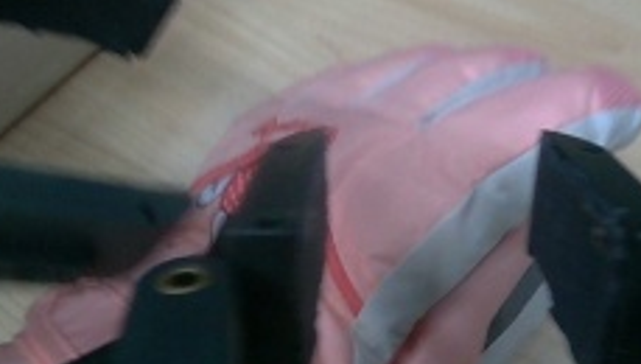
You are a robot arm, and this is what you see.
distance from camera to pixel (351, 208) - 4.8 inches
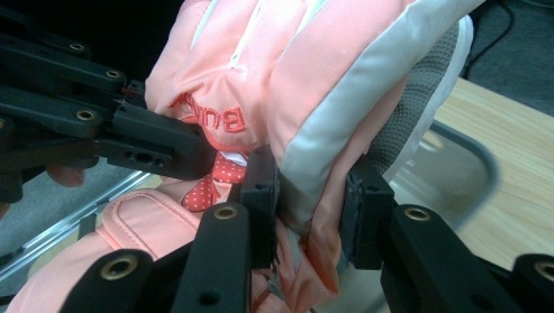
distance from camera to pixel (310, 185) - 3.1 inches
